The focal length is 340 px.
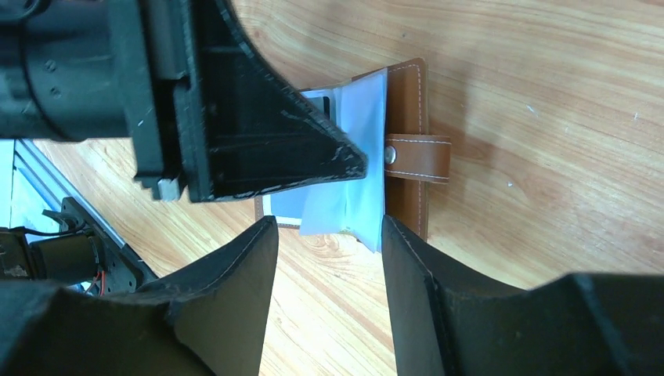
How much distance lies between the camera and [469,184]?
19.2 centimetres

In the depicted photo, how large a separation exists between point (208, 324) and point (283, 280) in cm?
21.4

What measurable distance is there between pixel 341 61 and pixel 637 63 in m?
0.154

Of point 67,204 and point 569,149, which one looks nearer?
point 569,149

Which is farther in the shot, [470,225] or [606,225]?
[470,225]

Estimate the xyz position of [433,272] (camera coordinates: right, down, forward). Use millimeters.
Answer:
(26, 22, 84)

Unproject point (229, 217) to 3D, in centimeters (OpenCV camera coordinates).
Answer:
(-9.0, 2.8, 30.3)

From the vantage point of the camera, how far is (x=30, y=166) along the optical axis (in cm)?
54.3

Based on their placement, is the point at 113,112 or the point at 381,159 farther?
the point at 381,159

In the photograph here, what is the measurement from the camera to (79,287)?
42.2 centimetres

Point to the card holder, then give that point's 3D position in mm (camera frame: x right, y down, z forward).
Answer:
(409, 94), at (40, -46, 168)

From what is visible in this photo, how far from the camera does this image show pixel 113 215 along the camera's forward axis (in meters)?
0.417

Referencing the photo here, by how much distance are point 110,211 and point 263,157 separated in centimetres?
36.9

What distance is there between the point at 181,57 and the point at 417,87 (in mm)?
106

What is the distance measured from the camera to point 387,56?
0.210 metres

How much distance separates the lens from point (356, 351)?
0.244 m

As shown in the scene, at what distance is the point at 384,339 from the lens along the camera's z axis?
0.758ft

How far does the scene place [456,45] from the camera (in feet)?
0.616
